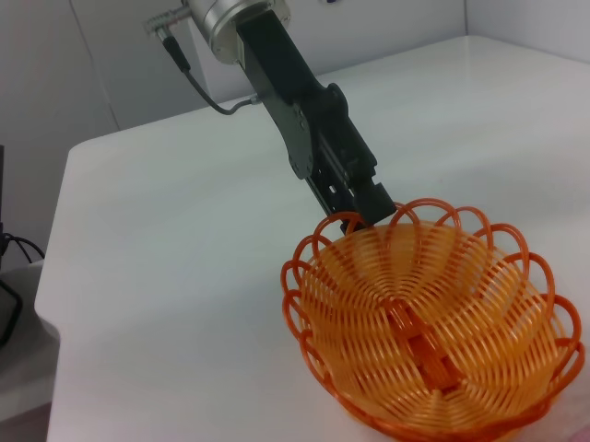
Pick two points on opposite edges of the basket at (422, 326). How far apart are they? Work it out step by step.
True size ≈ 12.0 cm
Edges: (300, 347), (567, 300)
Size in the image = √((567 - 300)² + (347 - 300)²) = 271 px
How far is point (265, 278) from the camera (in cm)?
37.8
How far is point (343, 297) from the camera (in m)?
0.33
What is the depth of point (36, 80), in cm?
102.1
